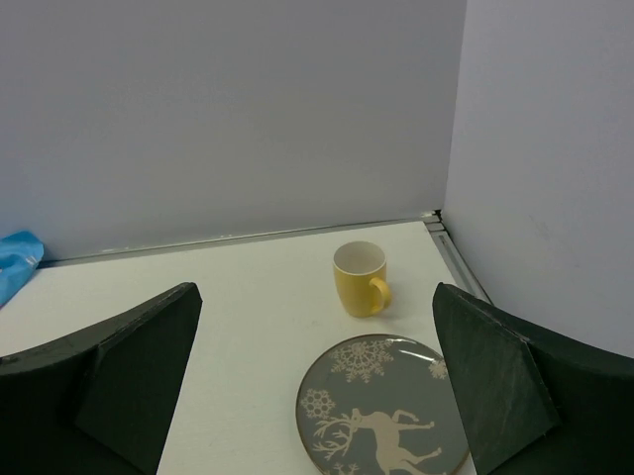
What distance is there between the spot at pixel <278, 353> and the spot at pixel <612, 60>? (in cm) Tell me briefly. -> Estimated: 51.1cm.
Straight-line distance, the spot at pixel <633, 161> to the spot at pixel <393, 25>? (in cm) Tell me briefly. -> Somewhere around 40.7cm.
What's the z-distance of the spot at pixel <67, 16> from the camera? (in cm) Tell me briefly. -> About 56.0cm.
Looking at this photo, is the spot at pixel <209, 414> or the spot at pixel <393, 25> farther from where the picture was taken? Tell me briefly. -> It's the spot at pixel <393, 25>.
Which of these two is further from the camera: the spot at pixel <612, 60>, the spot at pixel <347, 397>? Tell me briefly. -> The spot at pixel <347, 397> is further away.
Distance of the spot at pixel <67, 16> relative to the spot at pixel <209, 414>? (in cm) Tell me briefly. -> Somewhere around 59.7cm.
How far away from the viewer does the spot at pixel <278, 353> sit? (in cm) Tell me briefly. -> It's roughly 57.1cm from the lens.
